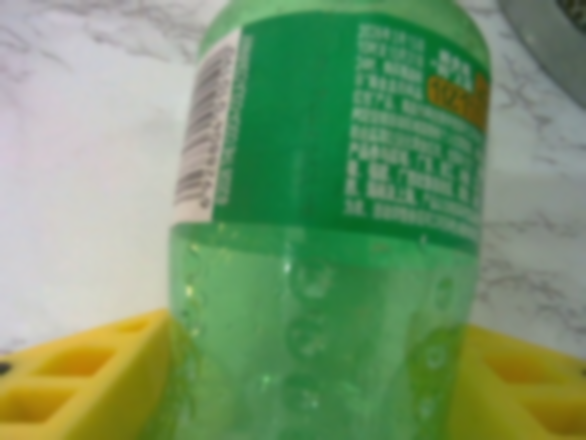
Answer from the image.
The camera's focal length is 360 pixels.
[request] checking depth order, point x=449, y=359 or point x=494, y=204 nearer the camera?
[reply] Should be point x=449, y=359.
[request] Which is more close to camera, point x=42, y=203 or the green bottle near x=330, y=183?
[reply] That would be the green bottle near x=330, y=183.
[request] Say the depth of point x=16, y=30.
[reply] 122 mm from the camera.
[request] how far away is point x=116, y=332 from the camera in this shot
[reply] About 78 mm.
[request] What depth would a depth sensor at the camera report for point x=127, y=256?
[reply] Approximately 112 mm.
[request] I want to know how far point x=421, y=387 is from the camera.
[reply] Maybe 63 mm.
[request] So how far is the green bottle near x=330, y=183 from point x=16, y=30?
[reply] approx 132 mm
